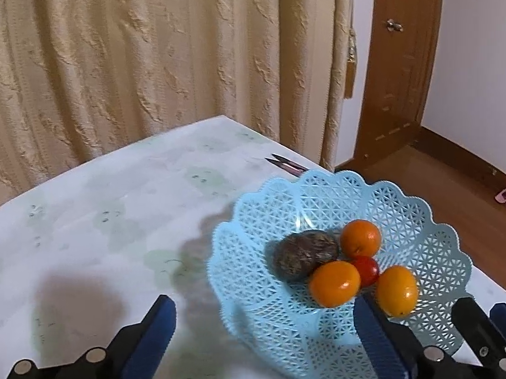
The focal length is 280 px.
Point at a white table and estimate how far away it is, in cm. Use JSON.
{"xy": [94, 214], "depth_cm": 31.7}
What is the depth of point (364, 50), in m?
1.090
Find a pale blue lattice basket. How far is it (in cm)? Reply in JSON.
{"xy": [418, 214], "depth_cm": 24.8}
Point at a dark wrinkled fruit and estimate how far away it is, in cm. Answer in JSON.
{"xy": [304, 255], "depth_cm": 22.8}
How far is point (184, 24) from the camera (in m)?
0.566
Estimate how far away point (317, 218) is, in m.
0.285
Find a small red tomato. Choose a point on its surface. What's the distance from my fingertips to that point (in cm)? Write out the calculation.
Where the fingertips would meet: pixel (264, 296), depth ≈ 13.1 cm
Small red tomato: pixel (367, 271), depth ≈ 22.7 cm
Ahead = object depth − fingertip depth = 22.7 − 13.1 = 9.6 cm
Right of the fingertips ≈ 8.8 cm
Down from the fingertips ≈ 0.6 cm
Straight-line distance = √(ahead² + right² + down²) = √(9.6² + 8.8² + 0.6²) = 13.0 cm
